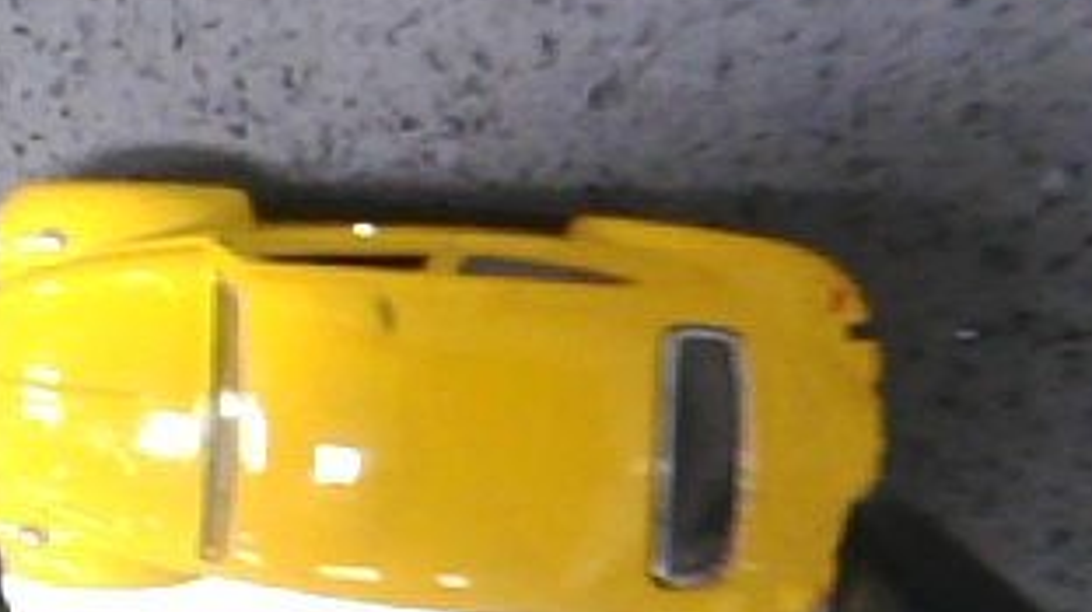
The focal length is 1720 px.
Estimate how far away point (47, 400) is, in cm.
19.1
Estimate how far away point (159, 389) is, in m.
0.185
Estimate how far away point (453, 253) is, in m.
0.183
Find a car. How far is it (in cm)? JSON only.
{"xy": [610, 424], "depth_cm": 17.2}
